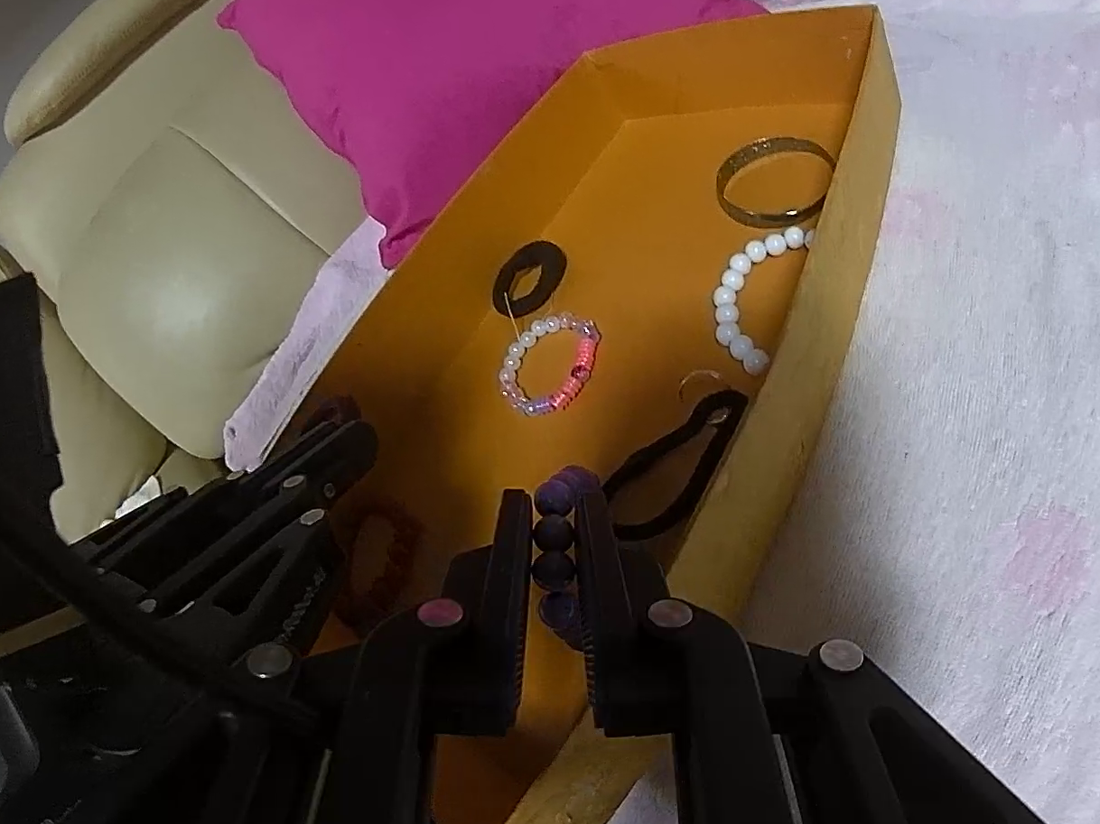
1. To grasp the black elastic at (544,256), what opening width is needed? Tell me briefly.
Around 4.6 centimetres, I'd say.
2. how far is the black elastic at (544,256) from the magenta cushion at (413,28) in real life
Tell me briefly.
Roughly 23.1 centimetres.
3. Checking: how far is the white blanket at (950,533) from my camera right now? Tell me briefly.
Approximately 12.4 centimetres.
4. Distance between the box at (609,171) and the white blanket at (950,533) please
Tell me briefly.
Straight line: 27.9 centimetres.
